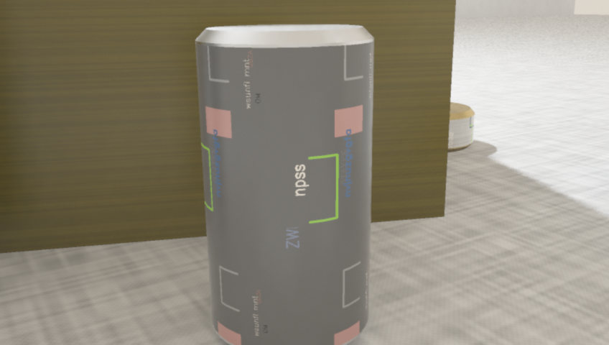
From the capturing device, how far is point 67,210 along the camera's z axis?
0.333 meters

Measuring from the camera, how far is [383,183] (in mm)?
366

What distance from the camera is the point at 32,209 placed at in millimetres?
330

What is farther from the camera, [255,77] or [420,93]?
[420,93]

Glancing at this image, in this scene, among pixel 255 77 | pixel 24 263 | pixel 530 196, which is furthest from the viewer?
pixel 530 196

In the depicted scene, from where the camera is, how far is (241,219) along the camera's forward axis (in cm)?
21.4

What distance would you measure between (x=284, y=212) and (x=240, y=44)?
0.191ft

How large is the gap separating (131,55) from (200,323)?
0.147 meters

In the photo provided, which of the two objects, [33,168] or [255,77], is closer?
[255,77]

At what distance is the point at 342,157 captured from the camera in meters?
0.211

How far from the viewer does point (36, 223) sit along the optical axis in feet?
1.089

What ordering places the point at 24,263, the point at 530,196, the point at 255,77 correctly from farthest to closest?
the point at 530,196, the point at 24,263, the point at 255,77

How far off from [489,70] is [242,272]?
3.411ft

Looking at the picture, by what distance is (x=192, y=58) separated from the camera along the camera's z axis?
325 mm

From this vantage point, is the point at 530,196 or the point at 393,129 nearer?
the point at 393,129

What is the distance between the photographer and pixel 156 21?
1.038 feet

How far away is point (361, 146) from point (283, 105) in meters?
0.036

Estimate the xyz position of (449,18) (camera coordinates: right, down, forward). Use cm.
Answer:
(8.3, -8.8, 34.7)

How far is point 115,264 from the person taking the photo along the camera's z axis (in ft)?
1.040

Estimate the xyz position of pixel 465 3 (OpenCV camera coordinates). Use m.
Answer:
(1.160, -1.222, 4.373)

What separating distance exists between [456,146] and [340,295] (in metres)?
0.341

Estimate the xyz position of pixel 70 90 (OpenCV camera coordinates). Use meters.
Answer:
(-0.123, -0.043, 0.317)
